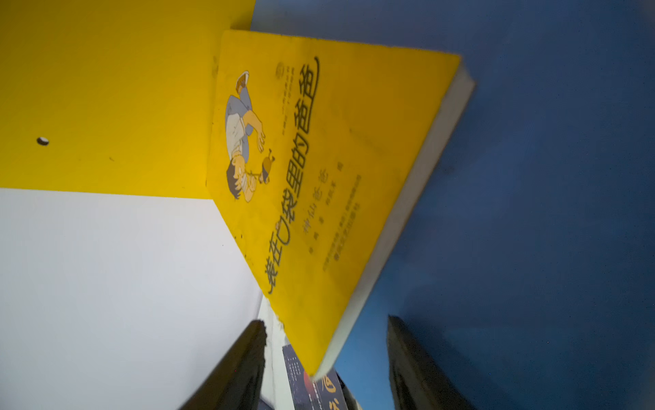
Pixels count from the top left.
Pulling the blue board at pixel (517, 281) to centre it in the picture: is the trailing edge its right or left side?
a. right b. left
a.
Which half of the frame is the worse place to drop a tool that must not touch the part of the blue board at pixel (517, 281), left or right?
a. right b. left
a.
